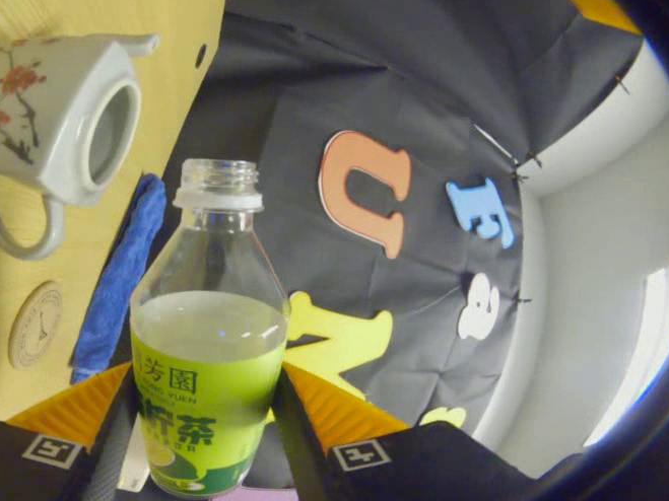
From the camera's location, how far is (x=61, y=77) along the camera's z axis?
0.06 metres

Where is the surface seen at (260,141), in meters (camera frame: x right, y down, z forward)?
(-0.159, -0.285, 0.701)

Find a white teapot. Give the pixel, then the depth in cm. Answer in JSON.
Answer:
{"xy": [47, 121], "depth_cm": 5.5}

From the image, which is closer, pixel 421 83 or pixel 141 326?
pixel 141 326

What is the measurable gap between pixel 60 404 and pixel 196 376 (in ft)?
0.17

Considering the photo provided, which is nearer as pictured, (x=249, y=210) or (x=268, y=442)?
(x=249, y=210)

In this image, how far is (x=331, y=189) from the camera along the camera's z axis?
0.79 metres

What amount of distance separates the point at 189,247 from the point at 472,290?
1.12 m

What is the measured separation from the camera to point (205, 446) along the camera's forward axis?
101mm

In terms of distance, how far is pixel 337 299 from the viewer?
2.469 ft

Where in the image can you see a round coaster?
(35, 325)

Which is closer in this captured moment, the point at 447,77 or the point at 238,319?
the point at 238,319

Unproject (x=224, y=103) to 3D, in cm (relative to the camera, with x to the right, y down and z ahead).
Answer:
(-24.1, -40.4, 68.3)

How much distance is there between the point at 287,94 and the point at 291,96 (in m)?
0.01

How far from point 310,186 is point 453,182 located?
0.62 m

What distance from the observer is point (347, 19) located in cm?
73.3

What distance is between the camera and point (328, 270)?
0.75m

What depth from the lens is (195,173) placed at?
0.10m

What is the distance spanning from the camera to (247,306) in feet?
0.34
